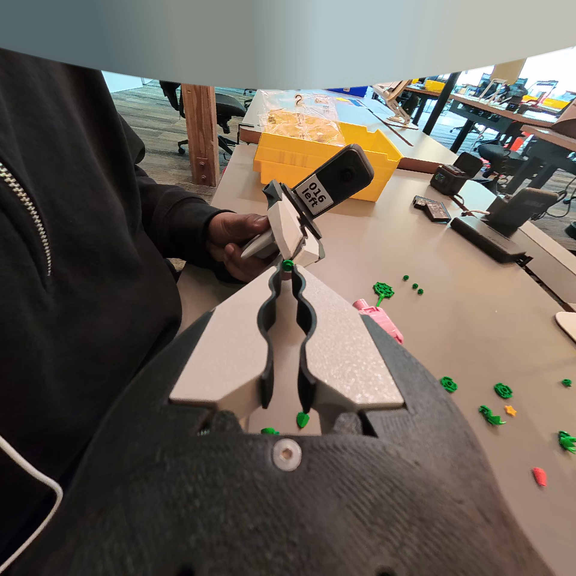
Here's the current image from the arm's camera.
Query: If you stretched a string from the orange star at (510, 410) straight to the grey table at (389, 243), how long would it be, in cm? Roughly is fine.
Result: 29
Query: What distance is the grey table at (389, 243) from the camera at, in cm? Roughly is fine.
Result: 44
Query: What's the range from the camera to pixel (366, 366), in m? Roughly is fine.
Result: 0.07
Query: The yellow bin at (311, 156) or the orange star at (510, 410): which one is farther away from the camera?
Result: yellow bin
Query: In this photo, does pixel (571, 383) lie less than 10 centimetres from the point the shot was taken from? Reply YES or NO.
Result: NO
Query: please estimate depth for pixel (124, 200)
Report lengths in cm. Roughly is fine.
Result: 25
